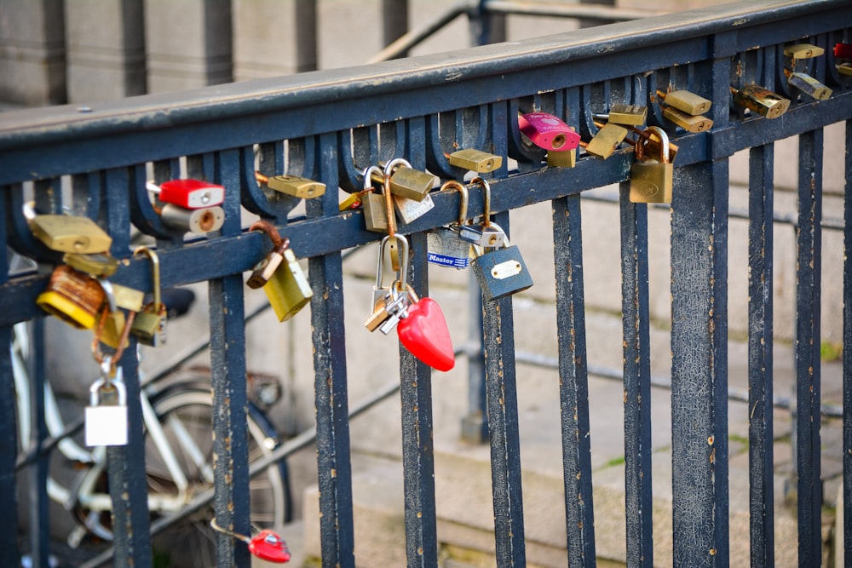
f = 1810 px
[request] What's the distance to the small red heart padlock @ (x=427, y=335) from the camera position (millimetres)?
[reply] Somewhere near 1408 millimetres.
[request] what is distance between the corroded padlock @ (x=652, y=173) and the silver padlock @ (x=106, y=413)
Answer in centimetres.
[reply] I get 61 centimetres.
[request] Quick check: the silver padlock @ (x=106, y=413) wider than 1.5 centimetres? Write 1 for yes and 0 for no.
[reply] 1
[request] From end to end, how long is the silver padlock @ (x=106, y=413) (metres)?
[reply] Around 0.06 metres, longest side.
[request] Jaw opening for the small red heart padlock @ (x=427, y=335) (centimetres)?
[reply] Just about 4 centimetres.
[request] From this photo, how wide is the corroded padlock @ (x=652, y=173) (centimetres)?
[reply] About 4 centimetres.
